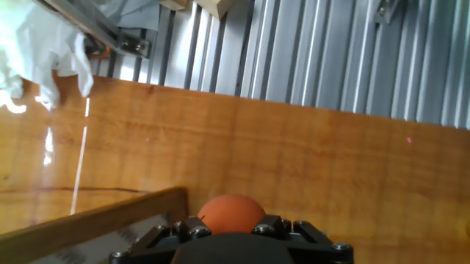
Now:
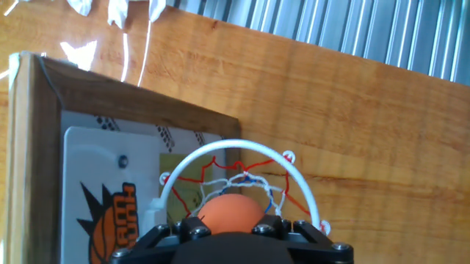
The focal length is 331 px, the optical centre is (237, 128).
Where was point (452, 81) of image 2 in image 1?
[417, 121]
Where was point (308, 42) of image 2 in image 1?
[252, 98]
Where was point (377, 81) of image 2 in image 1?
[331, 130]
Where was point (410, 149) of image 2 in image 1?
[371, 200]
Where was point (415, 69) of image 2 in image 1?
[373, 113]
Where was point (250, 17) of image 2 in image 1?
[188, 78]
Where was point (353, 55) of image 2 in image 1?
[302, 105]
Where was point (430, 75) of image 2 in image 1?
[392, 118]
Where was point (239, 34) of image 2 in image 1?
[178, 97]
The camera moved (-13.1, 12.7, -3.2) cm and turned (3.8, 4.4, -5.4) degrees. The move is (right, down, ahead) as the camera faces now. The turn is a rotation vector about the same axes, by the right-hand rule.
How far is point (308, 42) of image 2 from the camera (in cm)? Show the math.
Same point in image 1: (252, 98)
Lens distortion: small
With the camera's turn undone = (252, 98) rotated by (-3.8, -4.4, 5.4) degrees = (228, 120)
Parallax in x = 228 - 308 = -80 px
Pixels from centre = 228 - 237 = -9 px
Depth = (focal length × move right - pixels from centre × move ahead) / parallax = (331 × (-13.1) - (-9) × (-3.2)) / (-80) = (-4336.1 - 28.8) / (-80) = -4364.9 / (-80) = 54.6 cm
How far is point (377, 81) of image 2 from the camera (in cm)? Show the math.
Same point in image 1: (331, 130)
Lens distortion: small
With the camera's turn undone = (331, 130) rotated by (-3.8, -4.4, 5.4) degrees = (303, 159)
Parallax in y = 159 - 81 = 78 px
Pixels from centre = 159 - 128 = 31 px
Depth = (focal length × move down - pixels from centre × move ahead) / parallax = (331 × 12.7 - 31 × (-3.2)) / 78 = (4203.7 - (-99.2)) / 78 = 4302.9 / 78 = 55.2 cm
